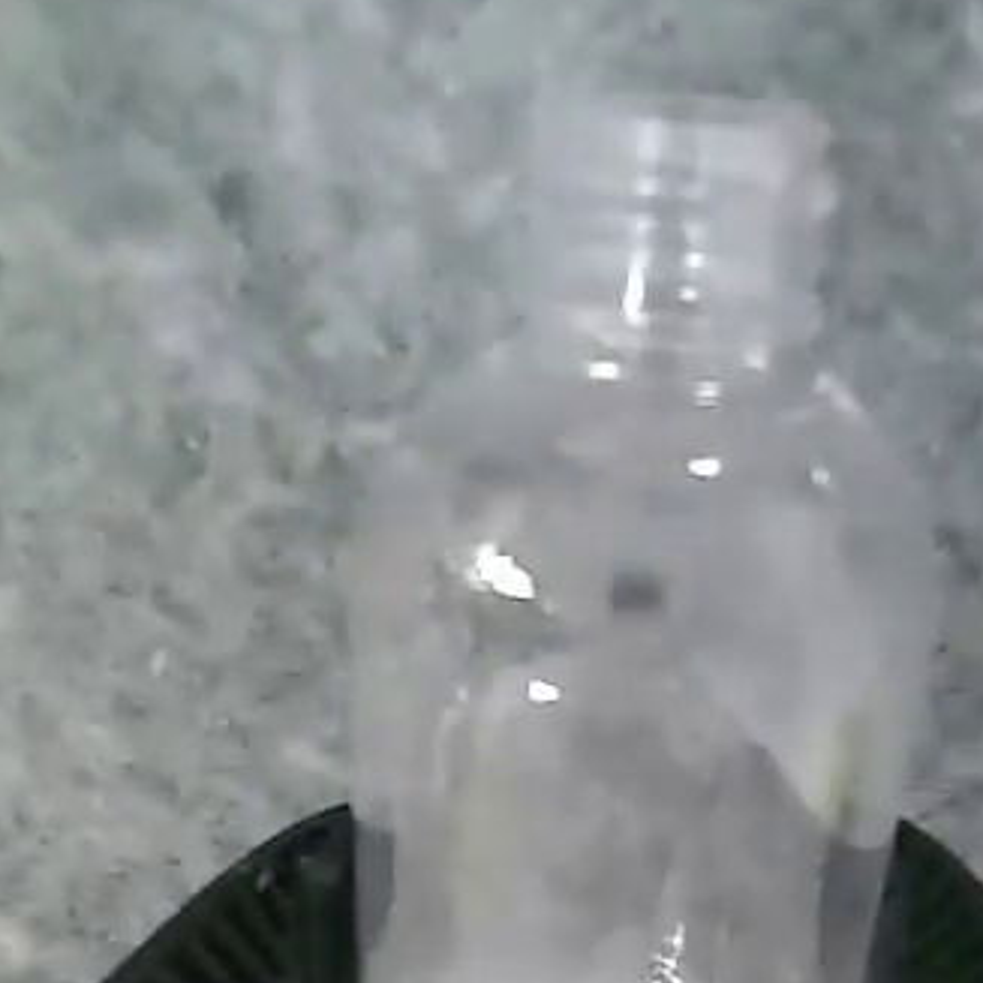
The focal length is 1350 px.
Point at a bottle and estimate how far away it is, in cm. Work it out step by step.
Pixel: (647, 575)
Edges: (356, 724), (918, 724)
Size in pixels = 918 - 356 = 562 px
Physical size ≈ 5.1 cm
Distance from the camera = focal length * physical size / size in pixels = 1350 * 5.1 / 562 = 12.3 cm
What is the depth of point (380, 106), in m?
0.106
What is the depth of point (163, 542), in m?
0.123
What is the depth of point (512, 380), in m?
0.110
